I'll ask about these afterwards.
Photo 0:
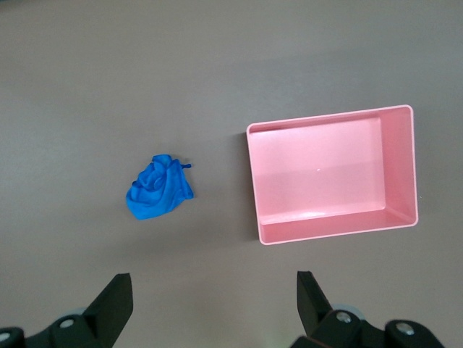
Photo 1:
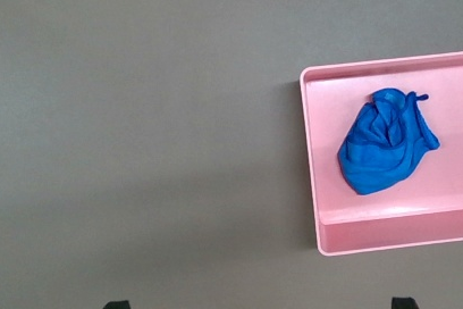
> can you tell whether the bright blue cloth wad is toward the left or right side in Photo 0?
left
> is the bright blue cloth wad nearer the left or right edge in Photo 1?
right
